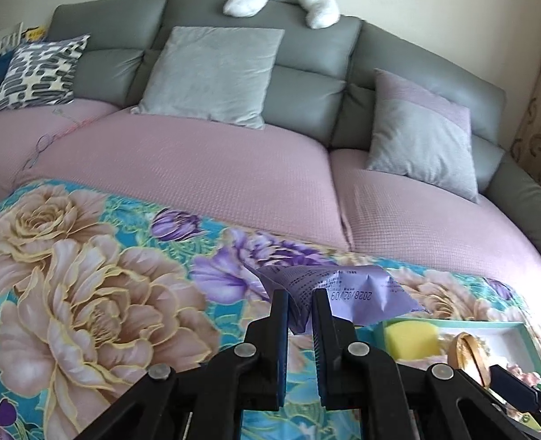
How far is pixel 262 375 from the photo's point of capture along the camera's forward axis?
71 millimetres

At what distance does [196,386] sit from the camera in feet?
0.22

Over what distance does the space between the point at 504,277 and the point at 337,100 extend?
0.75 meters

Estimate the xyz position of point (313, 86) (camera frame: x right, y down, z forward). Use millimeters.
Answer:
(138, -456, 850)

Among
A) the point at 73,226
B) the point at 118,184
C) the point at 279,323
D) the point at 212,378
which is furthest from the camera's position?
the point at 118,184

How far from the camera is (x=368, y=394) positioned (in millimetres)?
57

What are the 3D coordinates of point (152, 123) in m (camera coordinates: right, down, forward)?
(-0.315, -0.252, 0.647)

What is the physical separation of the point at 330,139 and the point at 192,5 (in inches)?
30.10

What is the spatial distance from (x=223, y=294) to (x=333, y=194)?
0.40 metres

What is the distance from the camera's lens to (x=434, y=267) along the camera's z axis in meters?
0.44

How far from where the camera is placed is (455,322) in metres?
0.28

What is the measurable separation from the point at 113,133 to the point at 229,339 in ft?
1.90

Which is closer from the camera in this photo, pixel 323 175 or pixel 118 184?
pixel 118 184

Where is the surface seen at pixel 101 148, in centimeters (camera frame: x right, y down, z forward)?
(-37.6, -15.7, 51.0)

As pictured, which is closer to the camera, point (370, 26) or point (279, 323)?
point (279, 323)

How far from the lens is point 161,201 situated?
0.42 m

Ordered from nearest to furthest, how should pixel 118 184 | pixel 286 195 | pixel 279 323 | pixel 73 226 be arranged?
pixel 279 323
pixel 73 226
pixel 118 184
pixel 286 195

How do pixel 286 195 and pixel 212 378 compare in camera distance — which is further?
pixel 286 195

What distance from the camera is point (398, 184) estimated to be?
66.0cm

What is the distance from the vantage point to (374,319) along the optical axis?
0.14 metres

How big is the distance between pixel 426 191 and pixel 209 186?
565mm

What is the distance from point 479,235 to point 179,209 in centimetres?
66.6

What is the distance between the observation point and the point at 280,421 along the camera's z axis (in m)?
0.19
